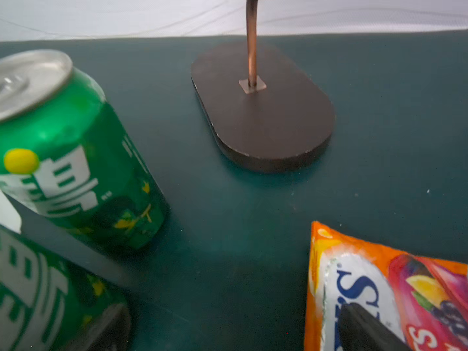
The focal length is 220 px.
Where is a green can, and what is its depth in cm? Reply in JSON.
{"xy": [29, 119], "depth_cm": 9.4}
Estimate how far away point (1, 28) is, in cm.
47.1
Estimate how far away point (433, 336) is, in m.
0.107
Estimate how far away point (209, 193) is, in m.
0.205
